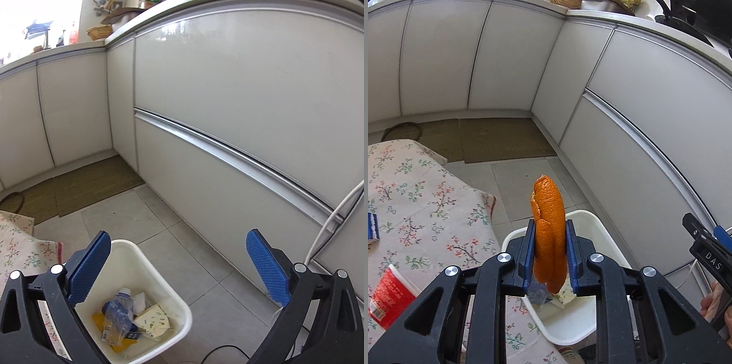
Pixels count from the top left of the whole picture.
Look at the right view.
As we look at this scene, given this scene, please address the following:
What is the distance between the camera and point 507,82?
2.697 feet

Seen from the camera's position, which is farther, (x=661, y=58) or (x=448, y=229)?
(x=661, y=58)

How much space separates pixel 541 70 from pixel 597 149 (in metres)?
0.60

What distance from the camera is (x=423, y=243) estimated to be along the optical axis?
0.21 metres

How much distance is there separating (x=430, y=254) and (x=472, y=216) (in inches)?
4.14

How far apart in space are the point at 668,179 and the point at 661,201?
71mm

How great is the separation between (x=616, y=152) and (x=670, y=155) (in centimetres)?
20.3

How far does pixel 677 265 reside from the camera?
38.0 cm

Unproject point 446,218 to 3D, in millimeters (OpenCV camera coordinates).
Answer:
(-182, 63, 259)

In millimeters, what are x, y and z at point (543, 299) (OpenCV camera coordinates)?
(-19, 331, 403)

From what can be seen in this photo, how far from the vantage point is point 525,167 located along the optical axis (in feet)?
2.62

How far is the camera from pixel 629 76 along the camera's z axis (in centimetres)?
45.2

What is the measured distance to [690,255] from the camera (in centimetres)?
34.3

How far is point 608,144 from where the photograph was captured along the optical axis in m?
0.59

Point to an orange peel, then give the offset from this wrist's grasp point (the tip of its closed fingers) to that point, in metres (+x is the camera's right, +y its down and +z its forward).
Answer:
(549,221), offset (-0.002, -0.011, -0.024)

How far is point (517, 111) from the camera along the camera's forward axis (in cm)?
102.4

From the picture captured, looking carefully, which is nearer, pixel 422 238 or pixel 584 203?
pixel 422 238

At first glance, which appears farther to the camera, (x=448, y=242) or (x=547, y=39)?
(x=547, y=39)
